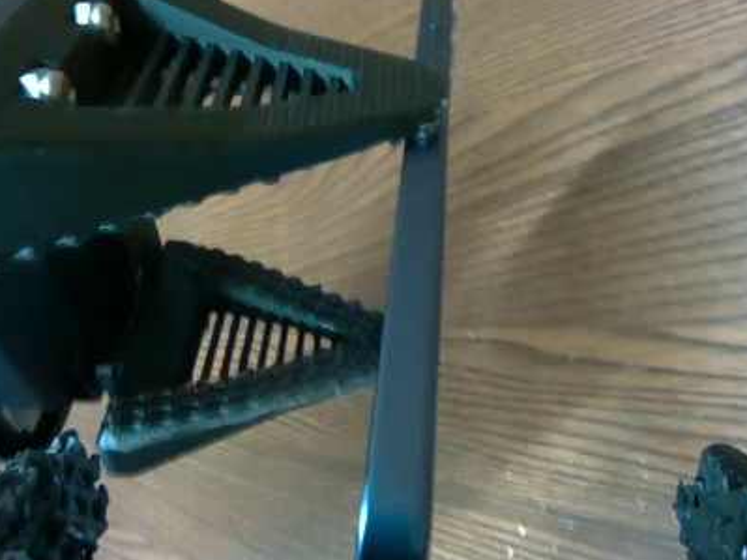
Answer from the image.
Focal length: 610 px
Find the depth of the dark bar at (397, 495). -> 7.1 cm.
